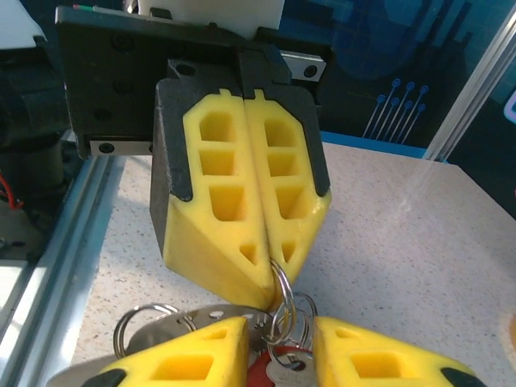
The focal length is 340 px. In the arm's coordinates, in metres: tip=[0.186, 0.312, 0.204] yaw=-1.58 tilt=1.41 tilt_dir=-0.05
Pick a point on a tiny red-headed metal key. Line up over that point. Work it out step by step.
Tiny red-headed metal key: at (260, 367)
Where the gripper would land: (272, 350)
Gap right in the image ~ -0.002 m
Gap up in the image ~ -0.002 m
Image right, in the arm's axes = (cos(yaw), sin(yaw)) = (cos(-1.58), sin(-1.58)) = (-0.009, -1.000)
Image up, in the arm's axes = (-sin(yaw), cos(yaw)) = (1.000, -0.009)
Move = gap right * image right + gap up * image up = -0.002 * (-0.009, -1.000) + (-0.002) * (1.000, -0.009) = (-0.002, 0.002) m
New position = tip + move = (0.186, 0.312) + (-0.002, 0.002) = (0.184, 0.314) m
Length of the move = sqrt((-0.002)**2 + 0.002**2) = 0.003 m
Lined up before moving (within 0.02 m)? 0.003 < 0.02, so yes
